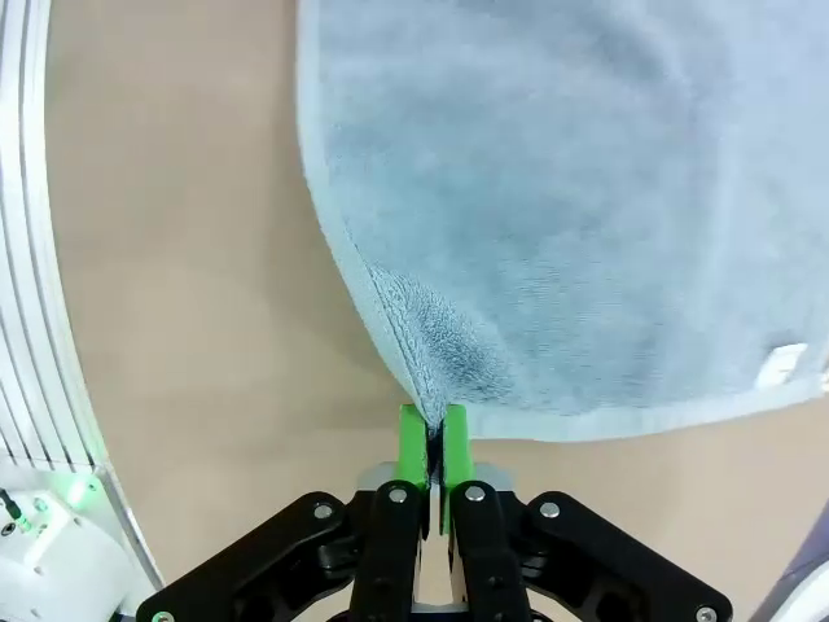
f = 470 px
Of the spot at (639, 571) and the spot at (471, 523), the spot at (471, 523) is lower.
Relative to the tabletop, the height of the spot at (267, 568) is 0.118 metres.
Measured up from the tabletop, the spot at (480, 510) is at 0.107 metres.
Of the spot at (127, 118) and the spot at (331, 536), the spot at (331, 536) is higher.
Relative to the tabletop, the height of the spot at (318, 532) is 0.108 metres.
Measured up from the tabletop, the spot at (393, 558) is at 0.118 metres.
